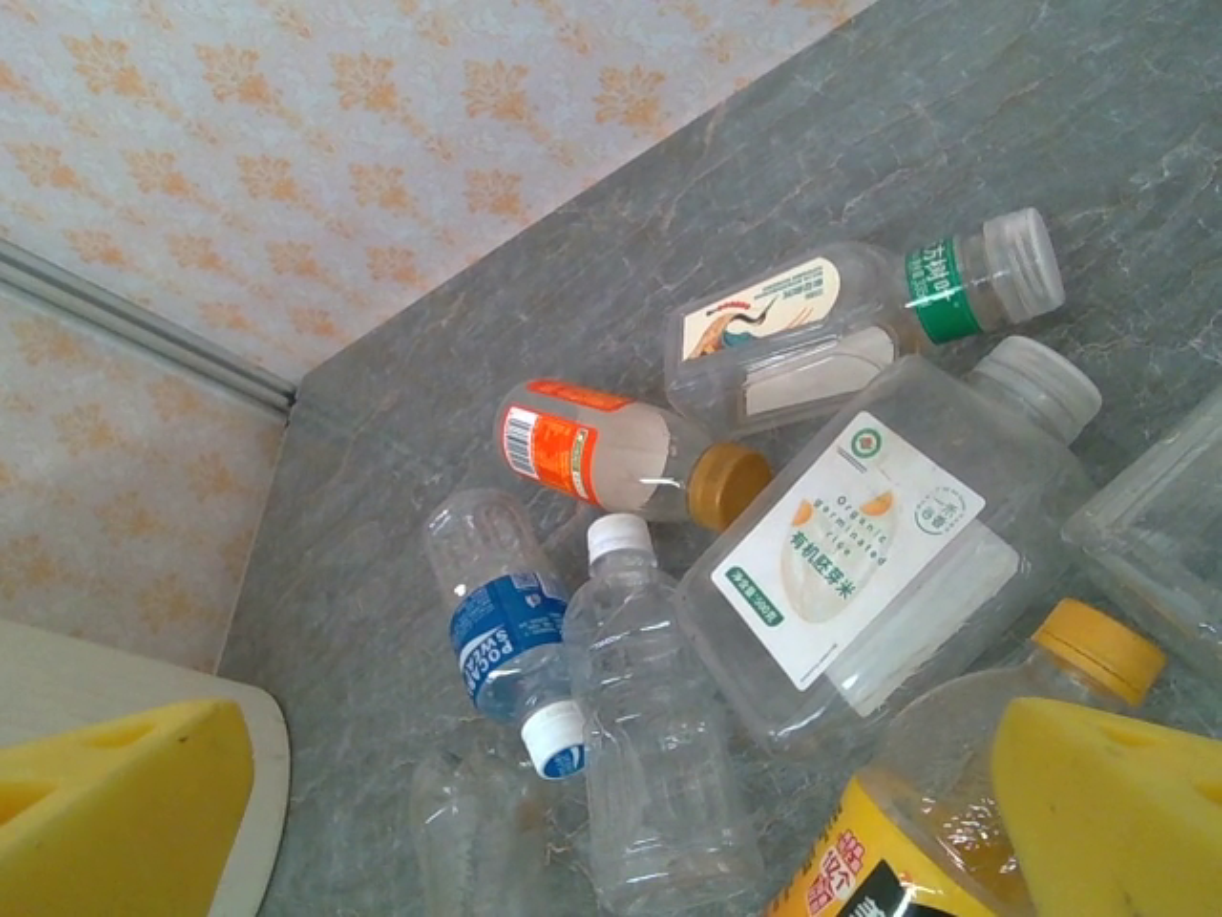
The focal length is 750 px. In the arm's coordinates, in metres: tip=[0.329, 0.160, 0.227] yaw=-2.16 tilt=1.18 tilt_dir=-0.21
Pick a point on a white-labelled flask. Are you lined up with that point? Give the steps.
White-labelled flask: pixel (869, 554)
Where the gripper would land if lowered vertically: (1073, 852)
Gap right in the image: about -0.025 m
Gap up in the image: about 0.088 m
Image right, in the arm's axes = (cos(yaw), sin(yaw)) = (cos(-2.16), sin(-2.16)) = (-0.556, -0.831)
Image up, in the arm's axes = (-sin(yaw), cos(yaw)) = (0.831, -0.556)
Move = gap right * image right + gap up * image up = -0.025 * (-0.556, -0.831) + 0.088 * (0.831, -0.556) = (0.087, -0.028) m
Goal = tip + move = (0.329, 0.160) + (0.087, -0.028) = (0.416, 0.132) m
Distance to move = sqrt(0.087^2 + (-0.028)^2) = 0.091 m
Lined up (within 0.02 m)? 0.091 >= 0.02, so no
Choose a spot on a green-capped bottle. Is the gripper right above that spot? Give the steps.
Green-capped bottle: pixel (841, 316)
Where the gripper would land if lowered vertically: (1073, 852)
Gap right in the image: about -0.014 m
Gap up in the image: about 0.187 m
Image right, in the arm's axes = (cos(yaw), sin(yaw)) = (cos(-2.16), sin(-2.16)) = (-0.556, -0.831)
Image up, in the arm's axes = (-sin(yaw), cos(yaw)) = (0.831, -0.556)
Move = gap right * image right + gap up * image up = -0.014 * (-0.556, -0.831) + 0.187 * (0.831, -0.556) = (0.163, -0.092) m
Goal = tip + move = (0.329, 0.160) + (0.163, -0.092) = (0.492, 0.068) m
Distance to move = sqrt(0.163^2 + (-0.092)^2) = 0.187 m
Lined up (within 0.02 m)? 0.187 >= 0.02, so no
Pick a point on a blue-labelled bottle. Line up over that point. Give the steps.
Blue-labelled bottle: pixel (501, 631)
Where the gripper would land if lowered vertically: (1073, 852)
Gap right in the image: about -0.198 m
Gap up in the image: about 0.098 m
Image right, in the arm's axes = (cos(yaw), sin(yaw)) = (cos(-2.16), sin(-2.16)) = (-0.556, -0.831)
Image up, in the arm's axes = (-sin(yaw), cos(yaw)) = (0.831, -0.556)
Move = gap right * image right + gap up * image up = -0.198 * (-0.556, -0.831) + 0.098 * (0.831, -0.556) = (0.192, 0.110) m
Goal = tip + move = (0.329, 0.160) + (0.192, 0.110) = (0.521, 0.270) m
Distance to move = sqrt(0.192^2 + 0.110^2) = 0.221 m
Already lined up (within 0.02 m)? 0.221 >= 0.02, so no
